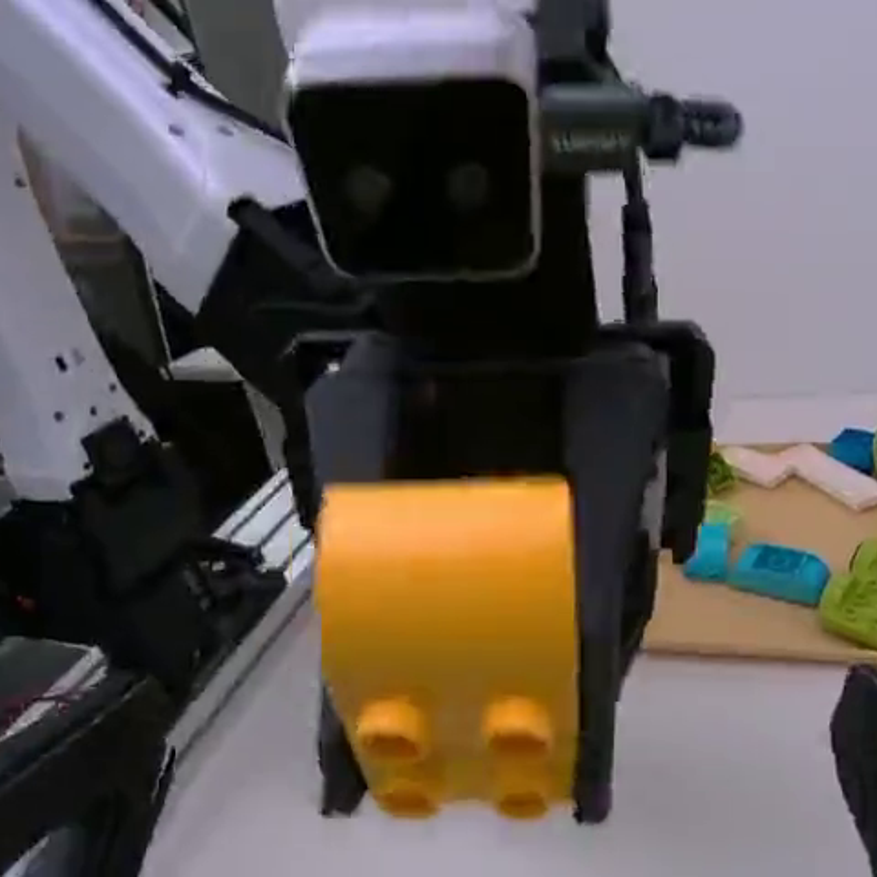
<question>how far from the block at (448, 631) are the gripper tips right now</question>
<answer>Close to 0.7 in.</answer>
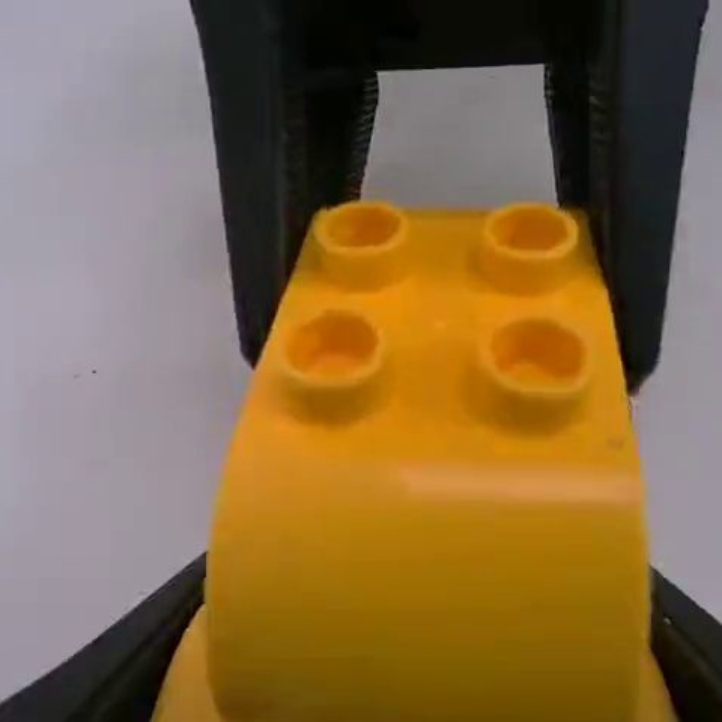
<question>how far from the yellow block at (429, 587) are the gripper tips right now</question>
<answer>Close to 2.1 in.</answer>
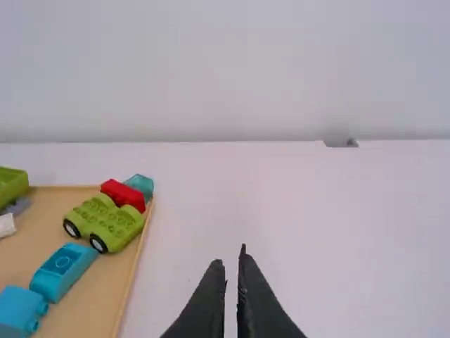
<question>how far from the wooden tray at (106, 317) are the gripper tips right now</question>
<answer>Close to 9.1 in.</answer>
